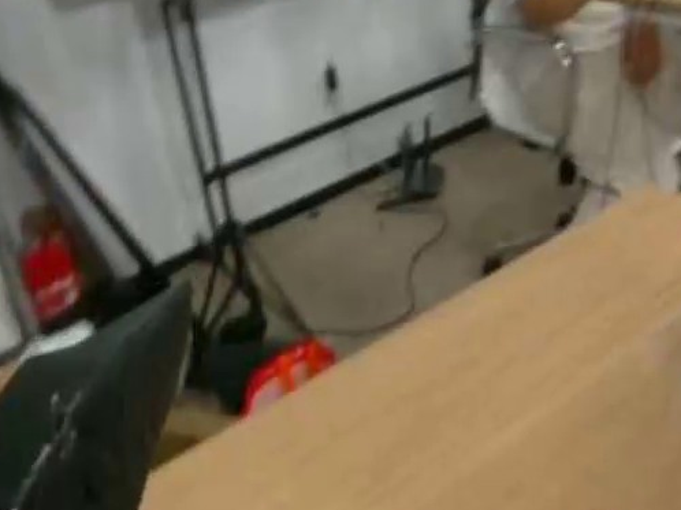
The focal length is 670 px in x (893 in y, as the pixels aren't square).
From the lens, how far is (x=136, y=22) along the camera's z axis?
2.659 m

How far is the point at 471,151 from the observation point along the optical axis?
3231 mm

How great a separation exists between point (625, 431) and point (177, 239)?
2612mm

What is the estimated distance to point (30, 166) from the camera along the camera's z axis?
2401 mm

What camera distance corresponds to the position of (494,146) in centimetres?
323.8

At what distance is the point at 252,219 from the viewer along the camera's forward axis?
297.9cm

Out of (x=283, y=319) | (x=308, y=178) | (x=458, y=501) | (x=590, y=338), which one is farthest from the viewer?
(x=308, y=178)

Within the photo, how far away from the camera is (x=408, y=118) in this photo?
3.217 m

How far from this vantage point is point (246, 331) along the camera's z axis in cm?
220.5

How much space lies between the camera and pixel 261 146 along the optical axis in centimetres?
294.8

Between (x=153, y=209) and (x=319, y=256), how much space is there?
2.364ft

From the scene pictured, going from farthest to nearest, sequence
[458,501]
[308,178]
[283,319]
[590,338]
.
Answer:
[308,178], [283,319], [590,338], [458,501]

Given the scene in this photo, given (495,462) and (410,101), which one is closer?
(495,462)

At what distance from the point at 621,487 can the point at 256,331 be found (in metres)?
1.815

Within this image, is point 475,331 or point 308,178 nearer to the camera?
point 475,331

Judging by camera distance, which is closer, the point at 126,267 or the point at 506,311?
the point at 506,311

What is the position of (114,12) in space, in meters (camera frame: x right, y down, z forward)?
(-0.842, -0.677, 2.622)

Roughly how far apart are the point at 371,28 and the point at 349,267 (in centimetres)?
93.7

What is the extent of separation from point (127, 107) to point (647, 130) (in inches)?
76.11

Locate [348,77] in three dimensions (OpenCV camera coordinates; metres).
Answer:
(0.042, -0.598, 3.067)

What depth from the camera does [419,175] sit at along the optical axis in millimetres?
3017

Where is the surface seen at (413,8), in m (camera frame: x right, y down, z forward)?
(0.348, -0.855, 3.151)

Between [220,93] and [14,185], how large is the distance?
816 millimetres
